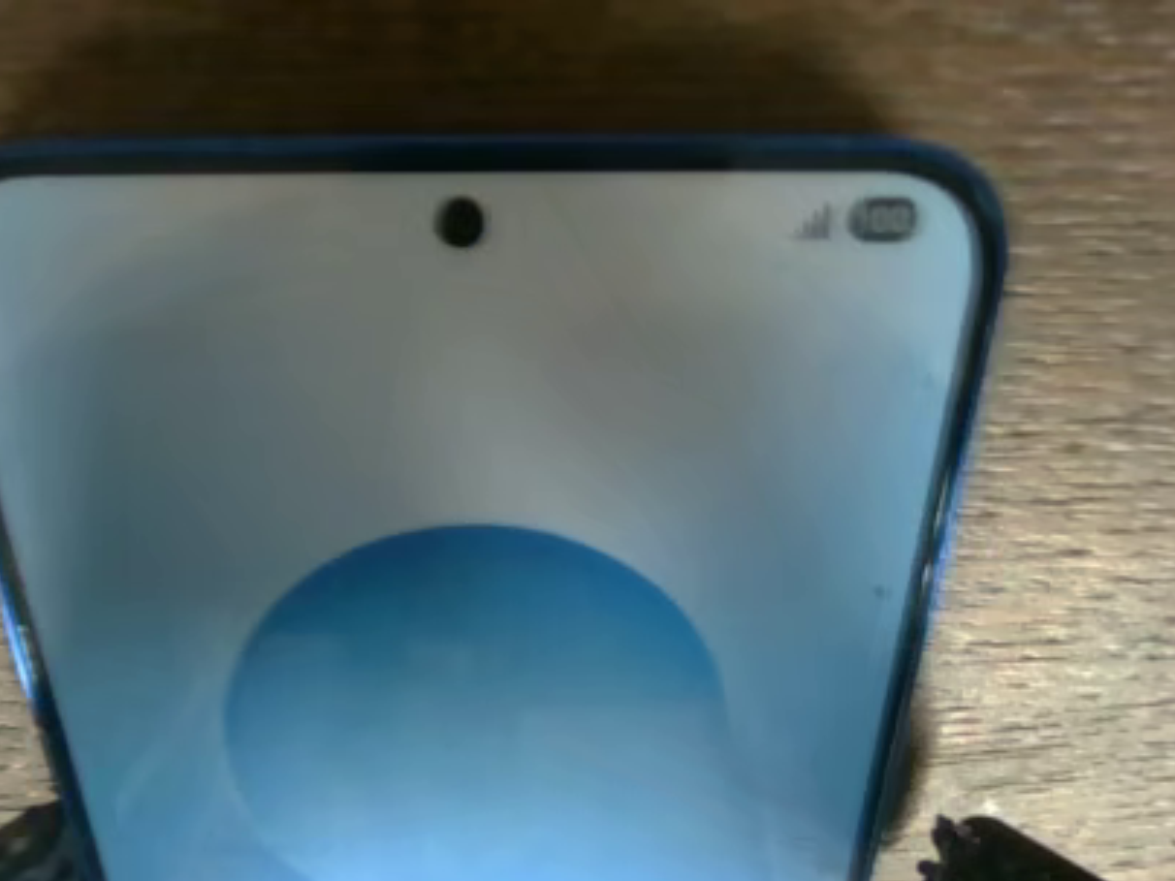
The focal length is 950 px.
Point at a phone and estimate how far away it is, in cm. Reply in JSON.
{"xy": [463, 423], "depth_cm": 6.7}
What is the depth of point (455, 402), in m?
0.066
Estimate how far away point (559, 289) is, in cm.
6.3
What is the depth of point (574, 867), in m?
0.085
